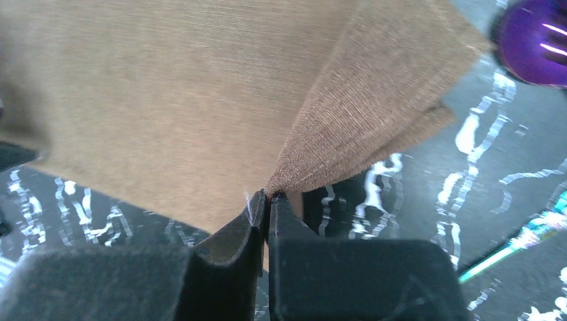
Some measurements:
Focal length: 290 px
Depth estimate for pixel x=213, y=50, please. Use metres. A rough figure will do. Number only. 0.24
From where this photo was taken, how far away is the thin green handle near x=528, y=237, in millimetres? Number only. 207
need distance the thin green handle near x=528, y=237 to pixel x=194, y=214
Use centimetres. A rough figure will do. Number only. 29
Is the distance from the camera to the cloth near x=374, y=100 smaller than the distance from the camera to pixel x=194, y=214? yep
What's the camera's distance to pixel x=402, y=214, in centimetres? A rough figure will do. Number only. 23
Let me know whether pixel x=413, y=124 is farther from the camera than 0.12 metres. yep
